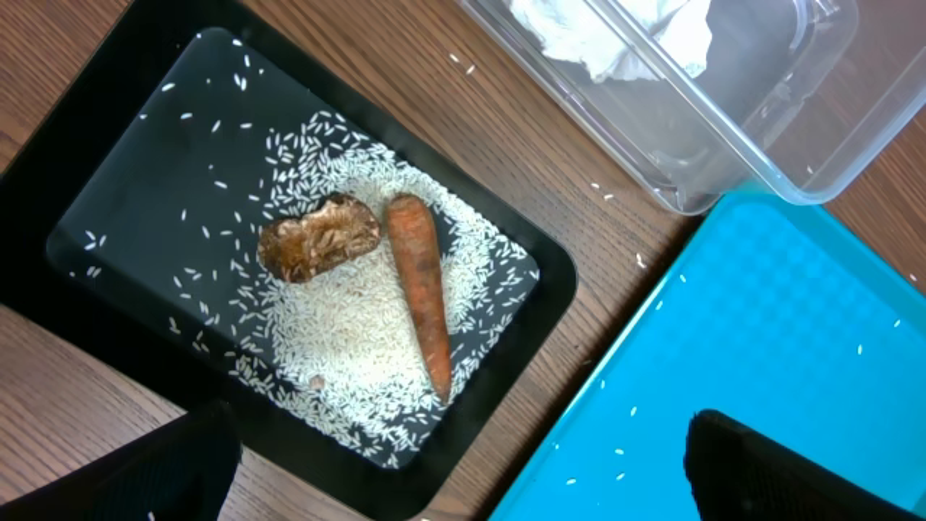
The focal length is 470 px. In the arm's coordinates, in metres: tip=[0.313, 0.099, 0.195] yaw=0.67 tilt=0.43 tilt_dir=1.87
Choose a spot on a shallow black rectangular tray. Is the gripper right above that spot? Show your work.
Shallow black rectangular tray: pixel (65, 151)
Spot straight below the gripper: (412, 303)
Gap right in the image ~ -0.176 m
Gap up in the image ~ 0.081 m
Image right, in the arm's axes = (cos(yaw), sin(yaw)) = (cos(0.67), sin(0.67)) = (0.784, 0.621)
Image up, in the arm's axes = (-sin(yaw), cos(yaw)) = (-0.621, 0.784)
Move = gap right * image right + gap up * image up = -0.176 * (0.784, 0.621) + 0.081 * (-0.621, 0.784) = (-0.188, -0.046) m
New position = tip + move = (0.313, 0.099) + (-0.188, -0.046) = (0.125, 0.053) m
Length of the move = sqrt((-0.188)**2 + (-0.046)**2) = 0.194 m
Lined up (within 0.02 m)? 0.194 >= 0.02, so no
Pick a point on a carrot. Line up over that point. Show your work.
Carrot: pixel (410, 222)
Spot straight below the gripper: (412, 303)
Gap right in the image ~ -0.002 m
Gap up in the image ~ 0.046 m
Image right, in the arm's axes = (cos(yaw), sin(yaw)) = (cos(0.67), sin(0.67)) = (0.784, 0.621)
Image up, in the arm's axes = (-sin(yaw), cos(yaw)) = (-0.621, 0.784)
Move = gap right * image right + gap up * image up = -0.002 * (0.784, 0.621) + 0.046 * (-0.621, 0.784) = (-0.030, 0.035) m
New position = tip + move = (0.313, 0.099) + (-0.030, 0.035) = (0.283, 0.134) m
Length of the move = sqrt((-0.030)**2 + 0.035**2) = 0.046 m
Lined up to begin with (within 0.02 m)? 0.046 >= 0.02, so no
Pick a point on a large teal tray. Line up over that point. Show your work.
Large teal tray: pixel (773, 337)
Spot straight below the gripper: (412, 303)
Gap right in the image ~ 0.256 m
Gap up in the image ~ -0.032 m
Image right, in the arm's axes = (cos(yaw), sin(yaw)) = (cos(0.67), sin(0.67)) = (0.784, 0.621)
Image up, in the arm's axes = (-sin(yaw), cos(yaw)) = (-0.621, 0.784)
Move = gap right * image right + gap up * image up = 0.256 * (0.784, 0.621) + (-0.032) * (-0.621, 0.784) = (0.221, 0.134) m
New position = tip + move = (0.313, 0.099) + (0.221, 0.134) = (0.534, 0.233) m
Length of the move = sqrt(0.221**2 + 0.134**2) = 0.258 m
Lined up to begin with (within 0.02 m)? 0.258 >= 0.02, so no
